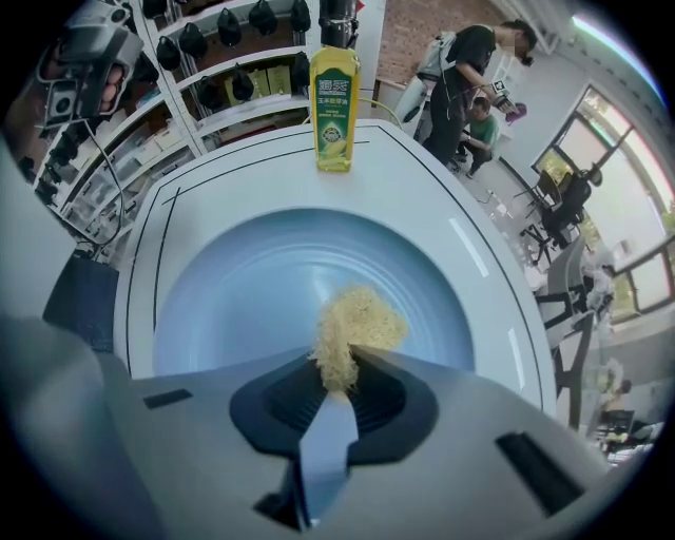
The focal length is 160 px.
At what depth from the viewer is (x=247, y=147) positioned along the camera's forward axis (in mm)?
247

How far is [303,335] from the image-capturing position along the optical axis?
0.393 feet

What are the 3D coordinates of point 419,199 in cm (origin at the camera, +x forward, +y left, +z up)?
(19.0, -11.1, 9.0)

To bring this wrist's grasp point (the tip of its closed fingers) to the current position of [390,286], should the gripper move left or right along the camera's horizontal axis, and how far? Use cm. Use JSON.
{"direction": "right", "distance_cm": 5.3}

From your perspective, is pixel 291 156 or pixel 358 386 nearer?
pixel 358 386

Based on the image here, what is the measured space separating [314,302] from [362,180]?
171mm

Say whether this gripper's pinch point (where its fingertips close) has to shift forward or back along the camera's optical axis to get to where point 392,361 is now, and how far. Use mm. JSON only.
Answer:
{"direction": "back", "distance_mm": 32}

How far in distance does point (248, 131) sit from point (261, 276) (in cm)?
207.7

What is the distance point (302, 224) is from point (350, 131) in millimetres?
126

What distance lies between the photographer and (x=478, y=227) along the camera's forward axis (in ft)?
0.584

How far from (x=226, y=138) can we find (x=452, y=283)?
2257mm

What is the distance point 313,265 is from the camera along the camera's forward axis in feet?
0.455

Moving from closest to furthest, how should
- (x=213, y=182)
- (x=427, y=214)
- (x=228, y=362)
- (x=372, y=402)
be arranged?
(x=372, y=402), (x=228, y=362), (x=427, y=214), (x=213, y=182)

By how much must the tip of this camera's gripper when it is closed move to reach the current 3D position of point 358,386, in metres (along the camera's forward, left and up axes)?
(-0.021, -0.021, -0.022)

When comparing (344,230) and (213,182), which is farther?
(213,182)

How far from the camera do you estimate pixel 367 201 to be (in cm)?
18.4

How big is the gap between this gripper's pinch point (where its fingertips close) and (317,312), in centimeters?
2.6

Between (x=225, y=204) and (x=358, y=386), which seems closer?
(x=358, y=386)

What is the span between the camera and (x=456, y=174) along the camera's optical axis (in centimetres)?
152.1

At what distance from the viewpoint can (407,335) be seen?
114 millimetres

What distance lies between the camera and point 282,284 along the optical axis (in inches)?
5.26

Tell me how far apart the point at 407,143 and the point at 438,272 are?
0.297 metres

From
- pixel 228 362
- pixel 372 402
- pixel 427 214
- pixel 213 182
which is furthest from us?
pixel 213 182

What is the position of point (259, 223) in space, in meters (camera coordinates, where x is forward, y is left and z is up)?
(0.130, 0.067, 0.039)

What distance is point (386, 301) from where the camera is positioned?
12.7 cm

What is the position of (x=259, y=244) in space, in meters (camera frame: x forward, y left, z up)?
(0.136, 0.069, 0.021)

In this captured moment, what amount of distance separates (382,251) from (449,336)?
0.285 ft
